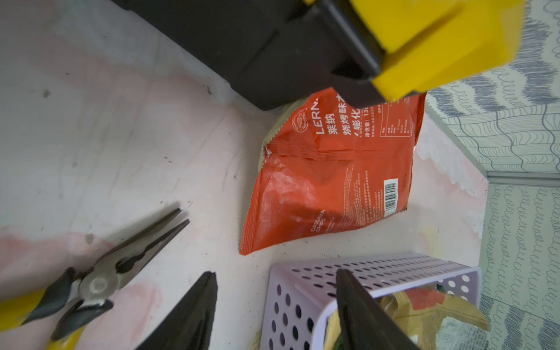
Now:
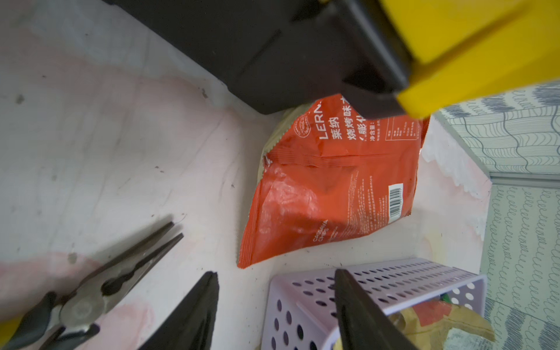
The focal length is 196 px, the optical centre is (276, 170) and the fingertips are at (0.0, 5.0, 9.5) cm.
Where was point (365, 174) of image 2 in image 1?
[360, 169]
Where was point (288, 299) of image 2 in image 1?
[287, 283]
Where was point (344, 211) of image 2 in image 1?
[340, 202]
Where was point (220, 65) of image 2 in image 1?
[224, 64]
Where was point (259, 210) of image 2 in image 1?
[260, 199]
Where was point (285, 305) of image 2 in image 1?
[284, 288]
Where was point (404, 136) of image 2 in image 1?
[398, 133]
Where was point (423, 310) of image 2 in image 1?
[416, 295]
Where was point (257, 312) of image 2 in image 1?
[258, 298]
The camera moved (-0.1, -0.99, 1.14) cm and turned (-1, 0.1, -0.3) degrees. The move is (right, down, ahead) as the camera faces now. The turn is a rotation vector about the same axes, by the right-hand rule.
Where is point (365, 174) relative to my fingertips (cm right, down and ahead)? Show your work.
Match in image 1: (360, 169)
Lens distortion: small
Corrected for the turn = (360, 169) rotated by (1, -0.1, 0.3) degrees = (360, 166)
Parallax in y = 166 - 174 = -8 px, too small to triangulate
Depth ≈ 23.5 cm
Right of the camera = (x - centre x) · depth / focal length = (365 - 276) · 23.5 / 196 = 10.7 cm
Down from the camera = (y - centre y) · depth / focal length = (174 - 170) · 23.5 / 196 = 0.5 cm
From the fingertips = (right, down, depth) - fingertips = (10.7, 0.5, 23.5) - (0.0, 5.0, 9.5) = (10.7, -4.5, 14.0) cm
If I closed now, would that point be between the fingertips? no
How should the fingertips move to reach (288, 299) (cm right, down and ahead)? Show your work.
Match in image 1: (287, 283)
Lens distortion: small
Corrected for the turn = (287, 283) rotated by (1, -0.1, 0.3) degrees = (286, 279)
Parallax in y = 279 - 299 = -20 px
Pixels from centre = 279 - 170 = 109 px
Depth = (focal length · move down - pixels from centre · move ahead) / parallax = (196 · (-0.99) - 109 · 1.14) / (-20) = (-194.04 - 124.26) / (-20) = -318.3 / (-20) = 15.9 cm
Right of the camera ≈ 0.9 cm
Down from the camera ≈ 9.8 cm
From the fingertips = (right, down, depth) - fingertips = (0.9, 9.8, 15.9) - (0.0, 5.0, 9.5) = (0.9, 4.8, 6.4) cm
If I closed now, would that point be between the fingertips? no
